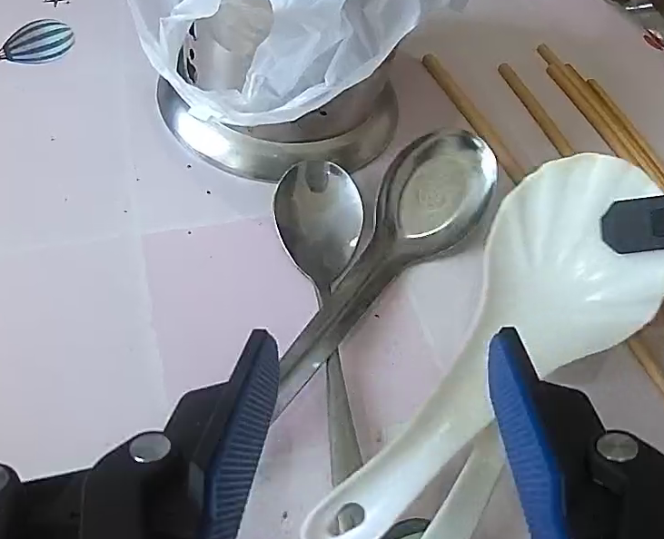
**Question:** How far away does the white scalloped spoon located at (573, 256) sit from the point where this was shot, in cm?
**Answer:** 18.1 cm

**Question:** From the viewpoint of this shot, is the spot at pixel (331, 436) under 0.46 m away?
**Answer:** yes

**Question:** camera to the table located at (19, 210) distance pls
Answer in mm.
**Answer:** 204 mm

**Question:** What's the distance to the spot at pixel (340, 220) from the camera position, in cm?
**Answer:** 22.2 cm

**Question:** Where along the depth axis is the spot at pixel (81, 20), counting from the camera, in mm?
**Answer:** 270 mm

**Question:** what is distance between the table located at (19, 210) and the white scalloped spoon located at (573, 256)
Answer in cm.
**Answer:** 21.5 cm

